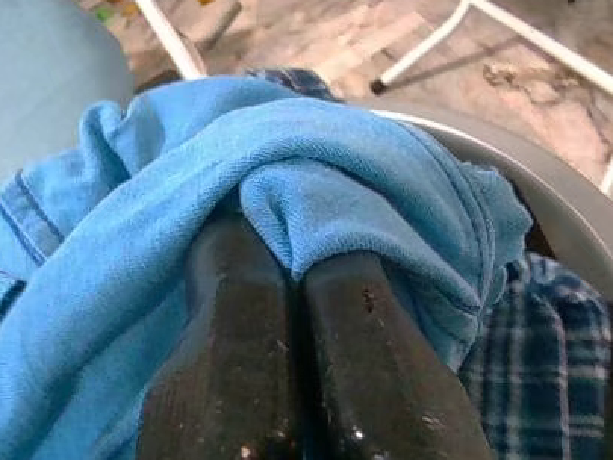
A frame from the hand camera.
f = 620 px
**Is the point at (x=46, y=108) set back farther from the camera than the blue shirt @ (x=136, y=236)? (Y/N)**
Y.

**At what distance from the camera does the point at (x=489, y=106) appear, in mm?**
1062 mm.

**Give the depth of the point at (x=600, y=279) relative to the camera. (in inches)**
8.3 in.

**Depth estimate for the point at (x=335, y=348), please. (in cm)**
6.8 cm.

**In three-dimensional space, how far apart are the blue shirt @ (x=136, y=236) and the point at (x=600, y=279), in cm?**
16.5 cm.

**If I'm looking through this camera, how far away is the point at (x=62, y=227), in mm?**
149 mm.

